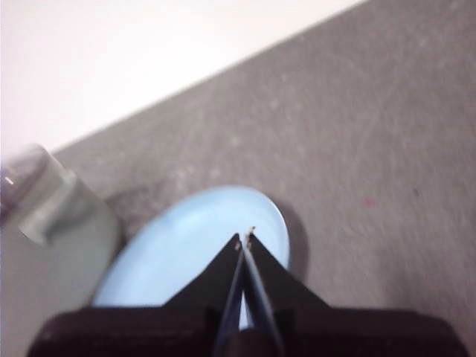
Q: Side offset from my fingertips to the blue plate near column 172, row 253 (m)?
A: Should be 0.075 meters to the left.
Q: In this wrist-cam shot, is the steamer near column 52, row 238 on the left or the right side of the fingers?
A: Should be left.
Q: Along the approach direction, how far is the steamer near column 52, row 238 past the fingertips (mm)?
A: Around 142 millimeters forward.
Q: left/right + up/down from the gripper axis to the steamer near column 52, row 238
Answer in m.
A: Go 0.168 meters to the left and 0.085 meters down.
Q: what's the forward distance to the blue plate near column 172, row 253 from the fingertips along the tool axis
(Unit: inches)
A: 7.3 inches more.
